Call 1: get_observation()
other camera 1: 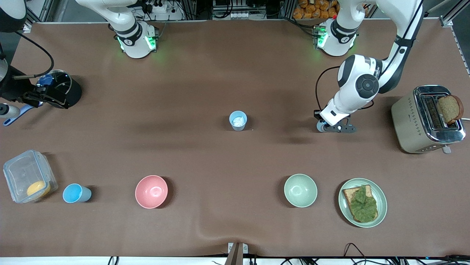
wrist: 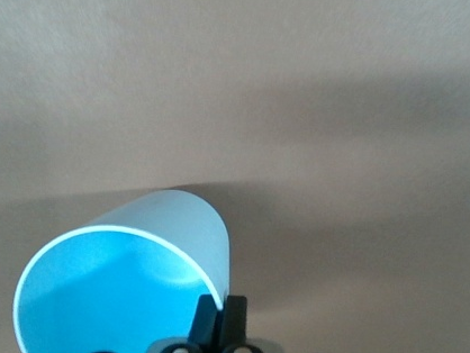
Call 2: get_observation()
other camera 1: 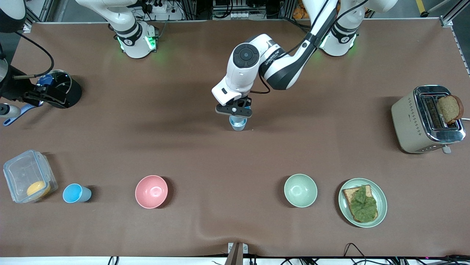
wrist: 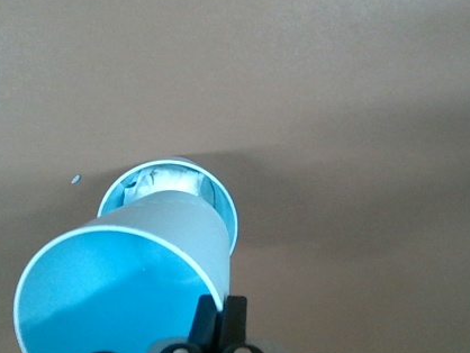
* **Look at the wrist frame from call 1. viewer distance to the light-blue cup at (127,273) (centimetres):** 21
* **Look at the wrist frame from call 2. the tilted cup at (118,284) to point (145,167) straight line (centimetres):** 12
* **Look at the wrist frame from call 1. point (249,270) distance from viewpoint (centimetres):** 25
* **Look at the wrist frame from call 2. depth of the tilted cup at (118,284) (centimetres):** 20
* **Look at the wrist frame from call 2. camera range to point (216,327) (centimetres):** 14
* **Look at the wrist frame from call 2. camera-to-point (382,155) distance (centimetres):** 33
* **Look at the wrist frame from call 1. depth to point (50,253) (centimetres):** 16
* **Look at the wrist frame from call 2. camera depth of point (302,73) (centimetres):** 31
